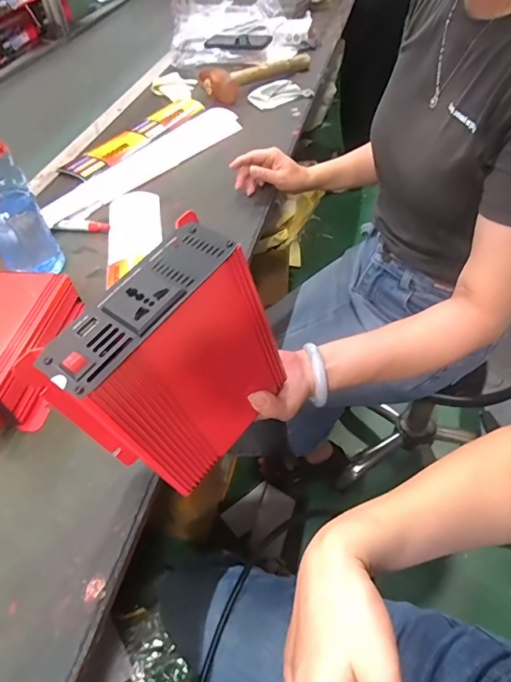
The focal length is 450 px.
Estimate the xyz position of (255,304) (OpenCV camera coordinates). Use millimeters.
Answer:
(0, -27, 340)

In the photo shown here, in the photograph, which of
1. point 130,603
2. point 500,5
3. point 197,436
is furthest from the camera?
point 130,603

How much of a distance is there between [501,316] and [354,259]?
385 millimetres

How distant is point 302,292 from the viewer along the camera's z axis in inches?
35.51

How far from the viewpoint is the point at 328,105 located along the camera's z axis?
7.343 feet

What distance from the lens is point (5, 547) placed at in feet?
1.275

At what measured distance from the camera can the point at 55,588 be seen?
36.6cm

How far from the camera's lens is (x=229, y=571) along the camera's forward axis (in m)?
0.604

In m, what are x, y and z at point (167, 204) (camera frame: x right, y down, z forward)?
(-0.138, -0.214, 0.706)

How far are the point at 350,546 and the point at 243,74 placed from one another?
97.7cm

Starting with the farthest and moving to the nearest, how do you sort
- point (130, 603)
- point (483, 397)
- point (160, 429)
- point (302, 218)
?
point (302, 218), point (130, 603), point (483, 397), point (160, 429)

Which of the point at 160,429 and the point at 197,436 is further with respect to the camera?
the point at 197,436

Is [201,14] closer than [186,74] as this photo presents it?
No

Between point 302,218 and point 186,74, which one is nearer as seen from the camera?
point 186,74

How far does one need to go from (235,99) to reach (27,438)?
0.782m

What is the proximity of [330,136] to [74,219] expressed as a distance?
1.876 m

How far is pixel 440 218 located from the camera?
52.9 centimetres

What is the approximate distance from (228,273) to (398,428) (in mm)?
941

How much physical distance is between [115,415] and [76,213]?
0.522m

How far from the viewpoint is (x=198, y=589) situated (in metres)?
0.604

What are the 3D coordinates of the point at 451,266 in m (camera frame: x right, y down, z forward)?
(0.258, -0.099, 0.595)

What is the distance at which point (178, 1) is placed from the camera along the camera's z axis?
3.782 feet

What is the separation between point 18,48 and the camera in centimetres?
121.5
